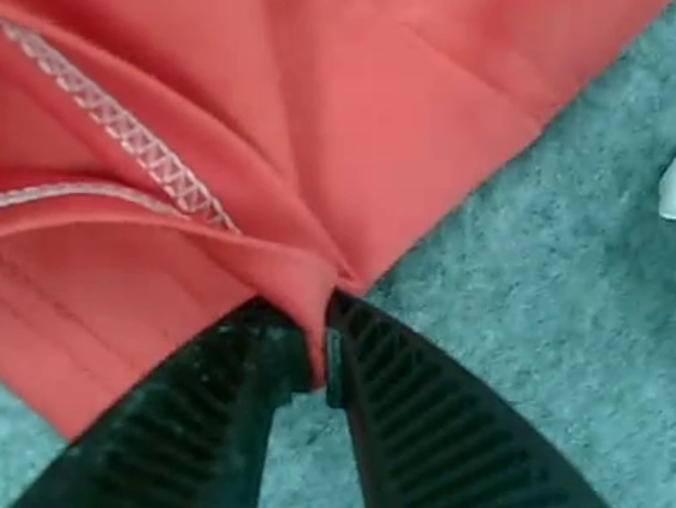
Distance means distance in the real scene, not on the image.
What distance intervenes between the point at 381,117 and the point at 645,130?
6.7 centimetres

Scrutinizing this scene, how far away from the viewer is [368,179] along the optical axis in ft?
0.478

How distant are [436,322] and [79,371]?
73mm

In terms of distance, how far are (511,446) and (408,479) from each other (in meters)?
0.013

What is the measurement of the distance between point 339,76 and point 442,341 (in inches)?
2.51

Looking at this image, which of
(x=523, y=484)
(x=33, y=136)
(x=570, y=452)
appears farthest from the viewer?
(x=570, y=452)

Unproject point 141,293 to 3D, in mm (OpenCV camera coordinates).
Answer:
(-36, 7, 144)

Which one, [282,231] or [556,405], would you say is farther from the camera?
[556,405]

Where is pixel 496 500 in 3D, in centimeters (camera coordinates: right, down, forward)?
(1.8, 2.7, 8.9)

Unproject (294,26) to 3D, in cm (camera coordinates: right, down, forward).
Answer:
(-0.8, -4.1, 13.9)

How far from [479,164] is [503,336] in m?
0.046

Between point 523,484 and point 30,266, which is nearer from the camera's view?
point 523,484

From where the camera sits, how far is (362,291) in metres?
0.148

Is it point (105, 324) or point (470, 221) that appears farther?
point (470, 221)

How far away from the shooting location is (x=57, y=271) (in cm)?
14.0

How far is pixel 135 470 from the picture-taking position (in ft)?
0.306

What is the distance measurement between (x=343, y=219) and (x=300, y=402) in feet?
0.141

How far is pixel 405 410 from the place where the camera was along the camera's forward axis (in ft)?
0.344

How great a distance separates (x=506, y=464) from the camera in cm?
9.4

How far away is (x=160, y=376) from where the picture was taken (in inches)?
4.29

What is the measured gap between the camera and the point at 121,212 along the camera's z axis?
127 millimetres

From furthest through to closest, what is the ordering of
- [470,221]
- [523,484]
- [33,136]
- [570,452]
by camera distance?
1. [570,452]
2. [470,221]
3. [33,136]
4. [523,484]

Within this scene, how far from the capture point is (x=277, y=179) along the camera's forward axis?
0.133 m
